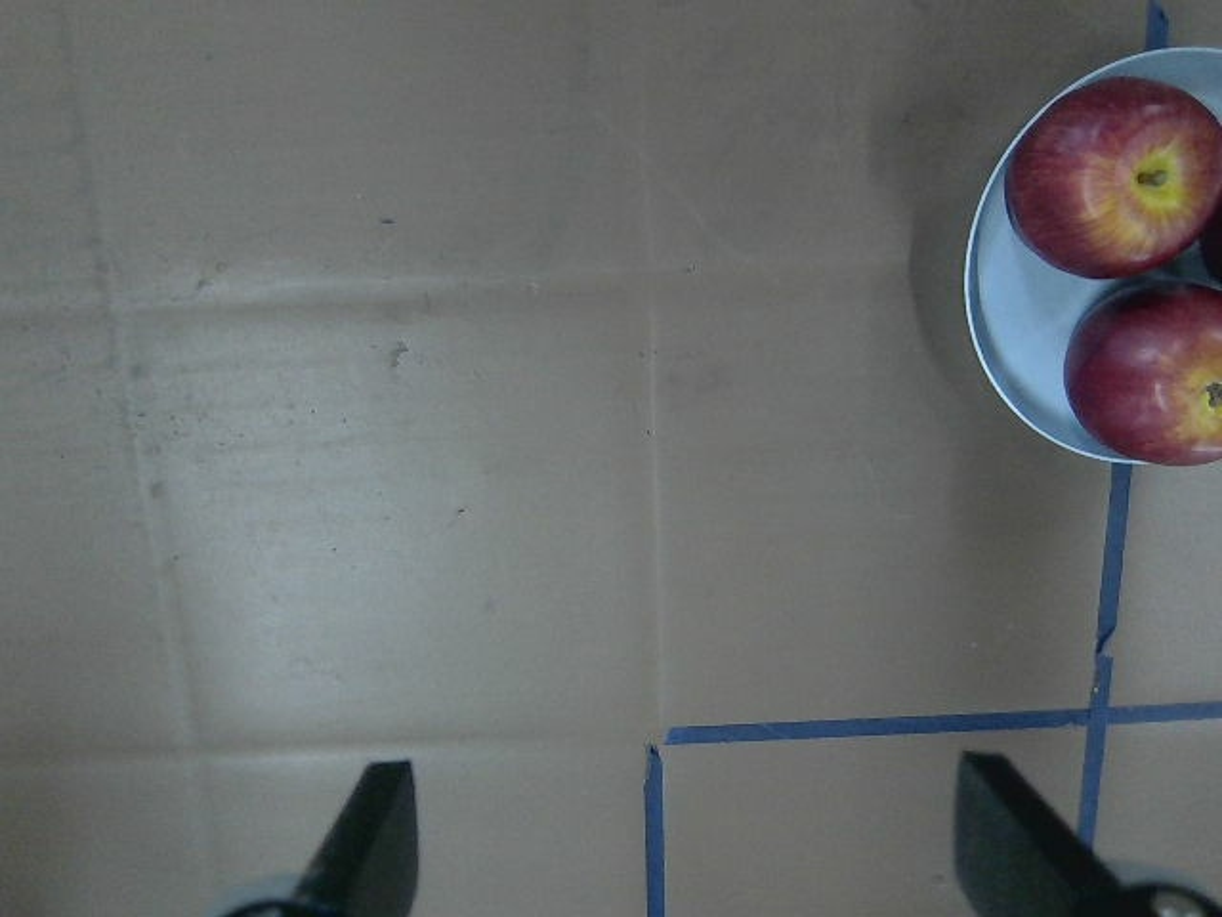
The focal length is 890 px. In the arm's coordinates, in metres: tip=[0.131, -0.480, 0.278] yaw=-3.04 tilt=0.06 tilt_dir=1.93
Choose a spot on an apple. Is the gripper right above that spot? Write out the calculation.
Apple: at (1114, 176)
Spot straight below the gripper: (635, 489)
Offset right in the picture ≈ 0.180 m
Offset up in the picture ≈ 0.131 m
Picture right, in the arm's axes = (cos(yaw), sin(yaw)) = (cos(-3.04), sin(-3.04)) = (-0.995, -0.101)
Picture up, in the arm's axes = (-sin(yaw), cos(yaw)) = (0.101, -0.995)
Move = offset right * picture right + offset up * picture up = 0.180 * (-0.995, -0.101) + 0.131 * (0.101, -0.995) = (-0.166, -0.149) m
Target = tip + move = (0.131, -0.480) + (-0.166, -0.149) = (-0.035, -0.629) m
Length of the move = sqrt((-0.166)^2 + (-0.149)^2) = 0.223 m
Lined up (within 0.02 m)? 0.223 >= 0.02, so no
